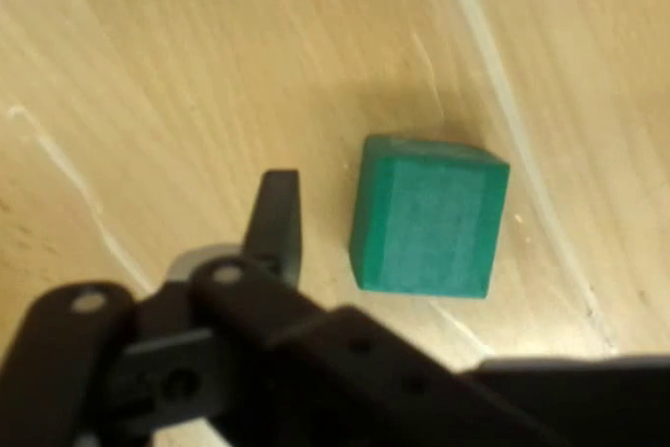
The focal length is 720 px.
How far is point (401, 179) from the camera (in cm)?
19.4
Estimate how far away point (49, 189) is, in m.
0.208
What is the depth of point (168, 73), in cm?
20.6
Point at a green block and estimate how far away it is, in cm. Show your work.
Location: (430, 197)
Edge pixels: (355, 209), (498, 229)
Span in pixels = √((498 − 355)² + (229 − 209)²) = 144 px
Physical span ≈ 4.1 cm
Depth = focal length × physical span / span in pixels = 720 × 4.1 / 144 = 20.5 cm
